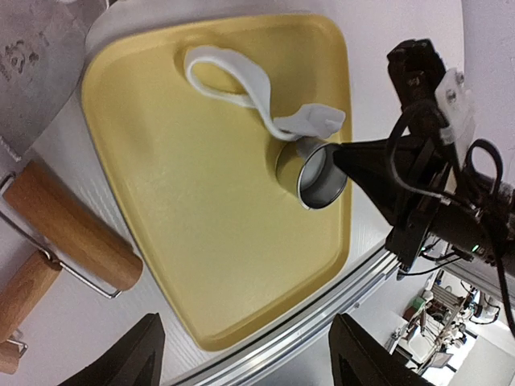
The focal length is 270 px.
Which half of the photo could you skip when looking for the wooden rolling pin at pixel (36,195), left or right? right
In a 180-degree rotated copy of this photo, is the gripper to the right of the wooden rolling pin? no
